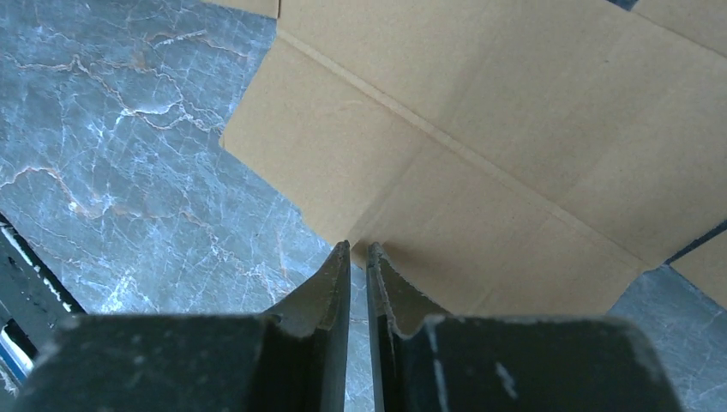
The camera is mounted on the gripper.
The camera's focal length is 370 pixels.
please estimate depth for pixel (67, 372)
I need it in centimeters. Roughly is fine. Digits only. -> 3
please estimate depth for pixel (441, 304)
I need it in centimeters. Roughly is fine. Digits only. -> 15
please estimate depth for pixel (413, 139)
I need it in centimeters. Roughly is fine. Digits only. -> 15
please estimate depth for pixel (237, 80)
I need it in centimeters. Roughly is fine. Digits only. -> 18
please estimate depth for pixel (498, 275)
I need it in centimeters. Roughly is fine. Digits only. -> 14
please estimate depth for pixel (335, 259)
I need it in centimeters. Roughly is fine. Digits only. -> 12
